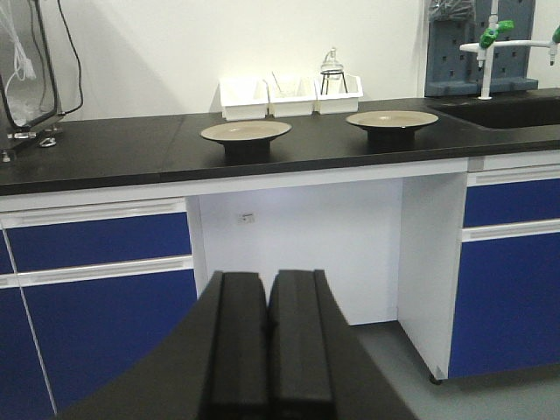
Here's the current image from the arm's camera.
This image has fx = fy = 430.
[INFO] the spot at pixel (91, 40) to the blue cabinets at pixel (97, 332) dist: 1.00 m
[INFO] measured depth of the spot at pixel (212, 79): 1.60 m
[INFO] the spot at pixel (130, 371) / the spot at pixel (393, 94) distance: 1.74 m
